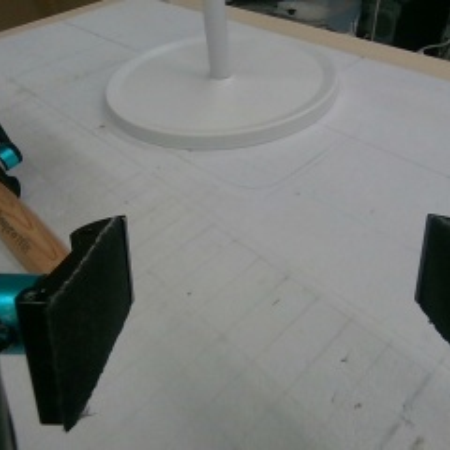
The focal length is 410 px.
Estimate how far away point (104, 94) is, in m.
0.385
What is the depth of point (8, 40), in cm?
51.8
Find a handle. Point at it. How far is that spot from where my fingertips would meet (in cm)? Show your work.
Where the fingertips would meet: at (264, 248), depth ≈ 11.2 cm
Handle: at (15, 229), depth ≈ 22.9 cm
Ahead = object depth − fingertip depth = 22.9 − 11.2 = 11.7 cm
Right of the fingertips ≈ -13.1 cm
Down from the fingertips ≈ -0.4 cm
Straight-line distance = √(ahead² + right² + down²) = √(11.7² + (-13.1)² + (-0.4)²) = 17.6 cm
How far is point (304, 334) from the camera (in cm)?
18.9
